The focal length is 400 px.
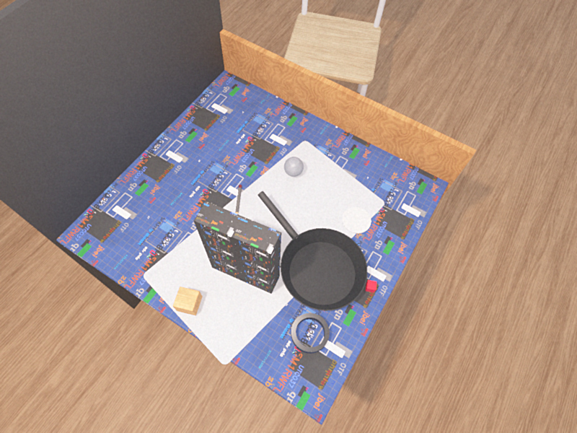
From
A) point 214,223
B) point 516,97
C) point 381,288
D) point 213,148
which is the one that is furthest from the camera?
point 516,97

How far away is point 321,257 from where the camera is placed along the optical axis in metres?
1.17

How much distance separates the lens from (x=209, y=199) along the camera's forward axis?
49.02 inches

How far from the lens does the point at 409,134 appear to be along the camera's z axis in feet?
4.05

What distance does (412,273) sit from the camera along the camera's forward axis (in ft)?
6.44

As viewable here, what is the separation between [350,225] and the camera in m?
1.22

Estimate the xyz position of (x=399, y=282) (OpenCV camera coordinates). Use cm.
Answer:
(53.5, 31.7, 194.0)

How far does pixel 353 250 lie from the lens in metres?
1.16

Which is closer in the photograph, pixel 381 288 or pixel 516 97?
pixel 381 288

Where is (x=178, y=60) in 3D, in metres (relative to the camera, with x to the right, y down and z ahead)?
(-0.338, -0.477, 1.242)

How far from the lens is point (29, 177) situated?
97.7 cm

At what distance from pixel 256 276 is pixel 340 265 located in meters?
0.26

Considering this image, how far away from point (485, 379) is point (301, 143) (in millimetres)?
1310

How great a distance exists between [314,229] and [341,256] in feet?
0.37

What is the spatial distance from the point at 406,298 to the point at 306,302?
97.2 centimetres

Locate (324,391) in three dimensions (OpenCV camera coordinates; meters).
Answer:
(0.089, 0.436, 1.008)

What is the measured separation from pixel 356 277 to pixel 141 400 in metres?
1.13

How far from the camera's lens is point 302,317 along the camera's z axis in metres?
1.07

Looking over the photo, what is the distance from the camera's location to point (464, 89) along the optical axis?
2.53m

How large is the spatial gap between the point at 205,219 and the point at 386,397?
1.27 m

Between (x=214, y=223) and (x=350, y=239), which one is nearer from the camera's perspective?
(x=214, y=223)

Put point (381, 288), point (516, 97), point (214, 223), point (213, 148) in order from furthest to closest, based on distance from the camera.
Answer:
point (516, 97), point (213, 148), point (381, 288), point (214, 223)

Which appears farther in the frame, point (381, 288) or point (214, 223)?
point (381, 288)
